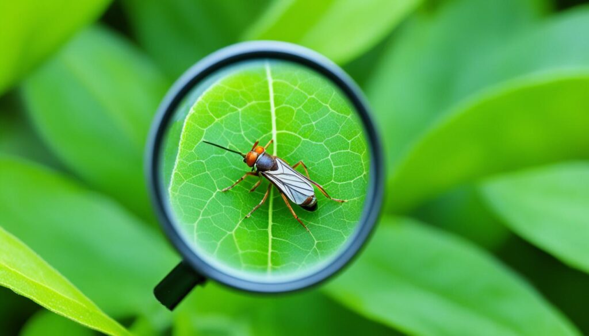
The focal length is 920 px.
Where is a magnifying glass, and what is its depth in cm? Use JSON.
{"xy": [263, 170], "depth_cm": 26.2}
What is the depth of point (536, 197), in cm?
35.3
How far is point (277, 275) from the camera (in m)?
0.26
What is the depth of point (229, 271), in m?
0.26
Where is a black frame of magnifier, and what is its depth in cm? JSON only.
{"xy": [165, 215], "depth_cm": 24.7}
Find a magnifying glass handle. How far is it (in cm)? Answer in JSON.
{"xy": [177, 285], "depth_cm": 26.6}
